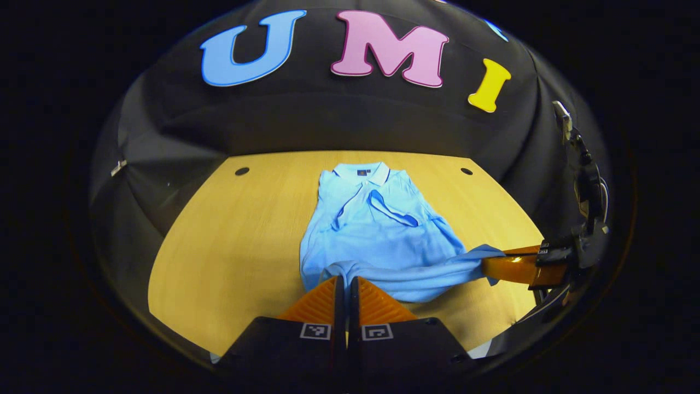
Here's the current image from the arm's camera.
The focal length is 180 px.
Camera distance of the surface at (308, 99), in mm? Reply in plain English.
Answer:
The depth is 414 mm.
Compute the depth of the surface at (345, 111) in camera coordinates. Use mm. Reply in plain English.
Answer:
Approximately 465 mm.
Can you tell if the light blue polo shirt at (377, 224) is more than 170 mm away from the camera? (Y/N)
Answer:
Y
